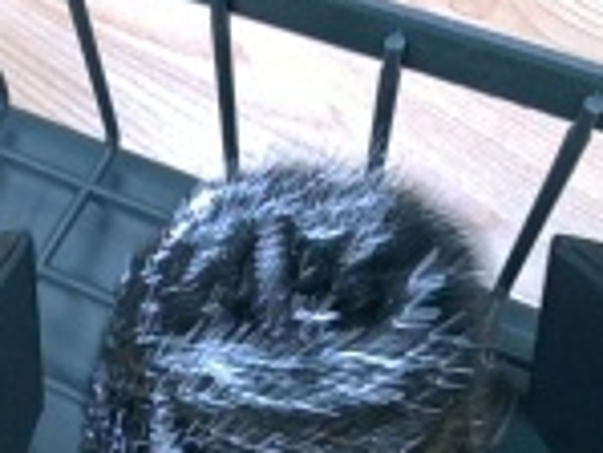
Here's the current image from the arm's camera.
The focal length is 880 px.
> Please tell me the depth of pixel (78, 240) as seen from the camera. (in cm)
18.3
> Which has more distance from the camera: pixel (584, 42) or pixel (540, 82)?
pixel (584, 42)
> Please tell me the depth of pixel (171, 46) as seen from the camera. (in cm)
25.3
> Depth reading at pixel (362, 91)? (in cm)
24.5
> Please determine how far apart pixel (540, 82) and pixel (503, 115) are. (in cm)
12.6
